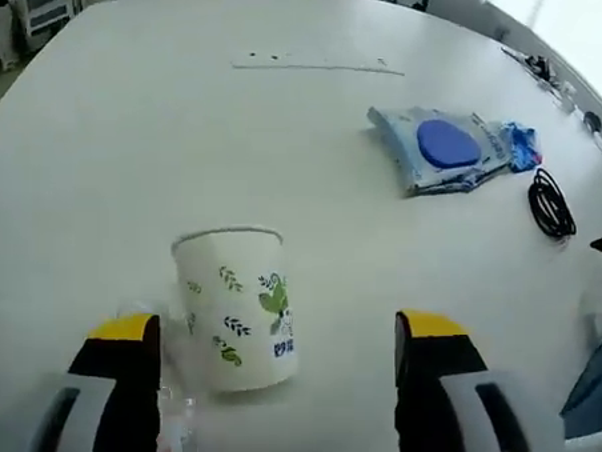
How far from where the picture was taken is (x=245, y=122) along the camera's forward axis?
0.923 feet

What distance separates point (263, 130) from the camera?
0.279m

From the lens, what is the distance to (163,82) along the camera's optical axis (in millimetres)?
301

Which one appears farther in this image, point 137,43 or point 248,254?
point 137,43

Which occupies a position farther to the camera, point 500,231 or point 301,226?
point 500,231

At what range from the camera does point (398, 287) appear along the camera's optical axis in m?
0.215

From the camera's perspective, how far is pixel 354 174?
0.268 m

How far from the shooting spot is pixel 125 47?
0.345 meters

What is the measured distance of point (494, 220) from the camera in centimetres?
27.4

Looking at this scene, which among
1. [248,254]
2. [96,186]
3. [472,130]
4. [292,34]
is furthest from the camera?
[292,34]

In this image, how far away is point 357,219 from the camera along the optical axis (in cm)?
24.2

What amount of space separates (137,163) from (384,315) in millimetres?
254

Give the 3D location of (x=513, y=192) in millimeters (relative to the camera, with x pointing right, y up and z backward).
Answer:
(300, 35, -309)

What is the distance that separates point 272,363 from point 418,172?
234mm

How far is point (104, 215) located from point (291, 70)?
1.011 ft

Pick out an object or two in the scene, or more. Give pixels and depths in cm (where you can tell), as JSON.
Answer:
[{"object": "coiled black cable", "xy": [549, 206]}, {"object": "white paper cup", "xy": [236, 310], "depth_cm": 12.7}, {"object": "long white table", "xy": [243, 130], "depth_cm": 27.4}, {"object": "blue disc", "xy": [442, 147], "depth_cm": 29.6}]

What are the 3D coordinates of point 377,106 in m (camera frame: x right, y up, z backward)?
(0.105, 0.157, -0.341)

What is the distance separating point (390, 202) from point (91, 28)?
0.721m
